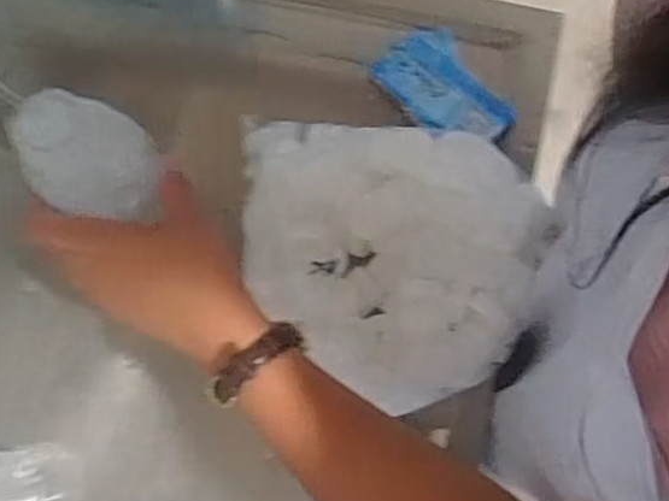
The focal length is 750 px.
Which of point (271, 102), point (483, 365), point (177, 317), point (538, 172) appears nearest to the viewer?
point (177, 317)

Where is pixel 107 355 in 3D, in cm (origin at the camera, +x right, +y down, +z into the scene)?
(-16.1, 7.5, 54.9)

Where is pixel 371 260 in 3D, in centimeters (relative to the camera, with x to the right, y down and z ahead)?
(2.7, 0.7, 52.6)

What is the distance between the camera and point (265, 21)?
590mm

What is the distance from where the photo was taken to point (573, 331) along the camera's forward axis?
32.9 cm

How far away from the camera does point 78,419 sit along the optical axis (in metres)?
0.549

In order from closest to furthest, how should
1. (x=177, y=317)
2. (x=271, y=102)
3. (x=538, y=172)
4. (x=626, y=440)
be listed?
(x=626, y=440) < (x=177, y=317) < (x=538, y=172) < (x=271, y=102)

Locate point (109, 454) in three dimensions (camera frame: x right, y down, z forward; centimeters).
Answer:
(-15.9, 14.5, 54.6)

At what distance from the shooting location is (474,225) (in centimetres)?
49.4

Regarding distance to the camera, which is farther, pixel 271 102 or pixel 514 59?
pixel 271 102

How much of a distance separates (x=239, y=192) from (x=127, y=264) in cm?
17.0

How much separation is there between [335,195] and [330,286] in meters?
0.063

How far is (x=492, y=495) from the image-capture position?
15.65 inches

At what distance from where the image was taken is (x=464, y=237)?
0.491 m

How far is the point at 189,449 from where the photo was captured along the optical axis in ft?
1.774

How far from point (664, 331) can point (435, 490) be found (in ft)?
0.579

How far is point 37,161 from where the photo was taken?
1.201 feet

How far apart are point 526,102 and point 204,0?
0.262 metres

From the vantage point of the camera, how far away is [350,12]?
58.2 centimetres

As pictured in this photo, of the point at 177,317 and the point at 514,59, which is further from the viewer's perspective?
the point at 514,59

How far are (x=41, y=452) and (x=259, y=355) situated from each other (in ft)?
0.788

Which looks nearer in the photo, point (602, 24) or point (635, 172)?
point (635, 172)

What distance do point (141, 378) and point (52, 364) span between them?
0.212 ft
